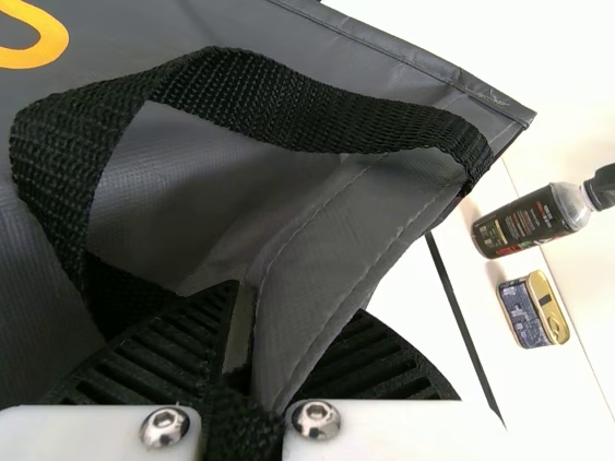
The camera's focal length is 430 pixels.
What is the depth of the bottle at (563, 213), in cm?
56.5
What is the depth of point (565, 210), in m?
0.557
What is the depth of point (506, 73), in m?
0.666
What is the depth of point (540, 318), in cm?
60.7
